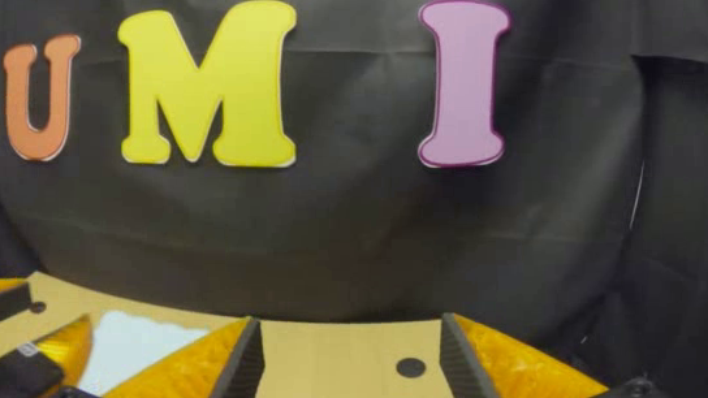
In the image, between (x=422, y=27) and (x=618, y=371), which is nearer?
(x=422, y=27)

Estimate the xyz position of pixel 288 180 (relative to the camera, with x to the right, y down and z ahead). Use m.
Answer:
(-0.113, -0.038, 0.736)

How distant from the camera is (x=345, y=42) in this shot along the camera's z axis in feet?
2.175

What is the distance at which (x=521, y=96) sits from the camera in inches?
27.50

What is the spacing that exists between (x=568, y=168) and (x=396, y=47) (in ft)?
1.348

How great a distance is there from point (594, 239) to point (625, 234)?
0.327ft

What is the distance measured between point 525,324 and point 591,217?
295 mm

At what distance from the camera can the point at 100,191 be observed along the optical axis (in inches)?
30.07

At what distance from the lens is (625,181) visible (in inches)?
29.57

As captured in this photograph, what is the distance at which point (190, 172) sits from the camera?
73.6cm

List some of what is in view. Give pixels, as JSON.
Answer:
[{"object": "pale suitcase", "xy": [136, 347]}]

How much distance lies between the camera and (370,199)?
744 mm

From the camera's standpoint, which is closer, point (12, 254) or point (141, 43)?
point (141, 43)

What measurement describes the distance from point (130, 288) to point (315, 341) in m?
0.430

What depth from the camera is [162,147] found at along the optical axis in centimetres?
71.6

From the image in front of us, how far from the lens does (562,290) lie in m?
0.817

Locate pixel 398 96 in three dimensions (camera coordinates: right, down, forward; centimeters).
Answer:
(7.5, -19.2, 68.5)
